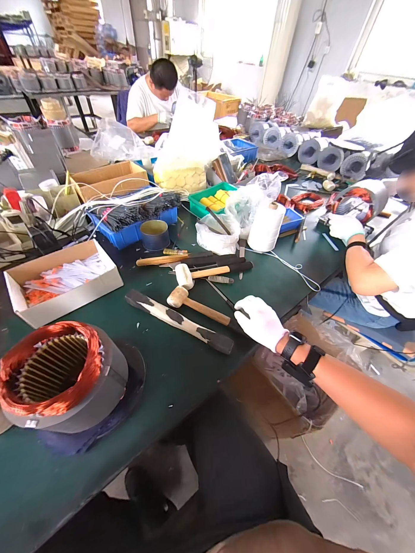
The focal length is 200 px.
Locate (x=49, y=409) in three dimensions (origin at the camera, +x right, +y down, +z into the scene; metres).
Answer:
(-0.220, 0.185, 0.279)

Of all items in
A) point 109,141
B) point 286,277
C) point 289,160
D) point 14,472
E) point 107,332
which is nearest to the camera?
point 14,472

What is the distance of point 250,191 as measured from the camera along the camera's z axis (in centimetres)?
84.2

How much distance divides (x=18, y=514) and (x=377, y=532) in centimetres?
127.8

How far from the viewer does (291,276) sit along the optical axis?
2.241 feet

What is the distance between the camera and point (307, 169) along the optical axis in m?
1.369

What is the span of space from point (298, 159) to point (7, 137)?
1.654 m

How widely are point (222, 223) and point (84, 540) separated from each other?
0.935m

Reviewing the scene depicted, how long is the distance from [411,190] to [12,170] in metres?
1.467

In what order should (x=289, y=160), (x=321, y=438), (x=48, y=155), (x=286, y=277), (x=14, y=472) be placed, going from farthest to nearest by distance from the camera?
(x=289, y=160) > (x=321, y=438) > (x=48, y=155) > (x=286, y=277) > (x=14, y=472)

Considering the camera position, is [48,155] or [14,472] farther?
[48,155]

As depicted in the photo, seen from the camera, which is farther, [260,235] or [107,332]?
[260,235]

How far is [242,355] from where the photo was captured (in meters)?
0.505

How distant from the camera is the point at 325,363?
384 millimetres

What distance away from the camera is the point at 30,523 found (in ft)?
1.035

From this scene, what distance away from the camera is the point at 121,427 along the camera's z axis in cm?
39.7

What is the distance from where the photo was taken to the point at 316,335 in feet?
2.988

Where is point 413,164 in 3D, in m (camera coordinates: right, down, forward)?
(0.575, -0.312, 0.561)

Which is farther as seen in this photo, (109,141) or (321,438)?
(109,141)

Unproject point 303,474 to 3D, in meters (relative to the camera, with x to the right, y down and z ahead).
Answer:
(0.451, 0.931, 0.944)

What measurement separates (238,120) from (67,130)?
166.2cm

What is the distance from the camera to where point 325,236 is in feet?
2.856

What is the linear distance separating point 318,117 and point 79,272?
2194 mm
